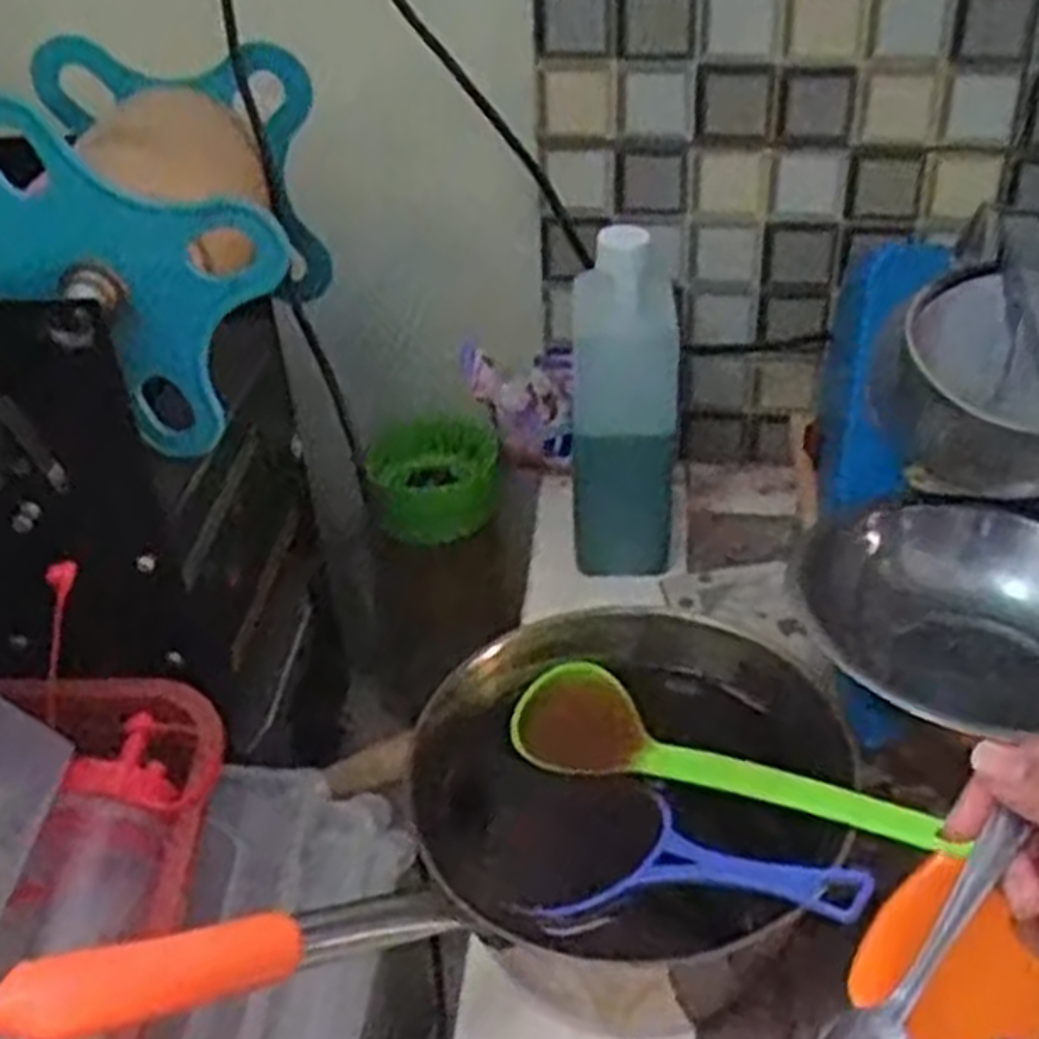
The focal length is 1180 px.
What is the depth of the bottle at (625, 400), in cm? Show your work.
Edges: (625, 223), (625, 575)
Physical size ≈ 22.2 cm
Size in the image = 575 - 223 = 352 px
Distance = focal length · physical size / size in the image = 1180 · 22.2 / 352 = 74.4 cm
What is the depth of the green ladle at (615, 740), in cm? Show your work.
Edges: (515, 749), (967, 845)
Physical size ≈ 20.8 cm
Size in the image = √((967 - 515)² + (845 - 749)²) = 462 px
Distance = focal length · physical size / size in the image = 1180 · 20.8 / 462 = 53.1 cm
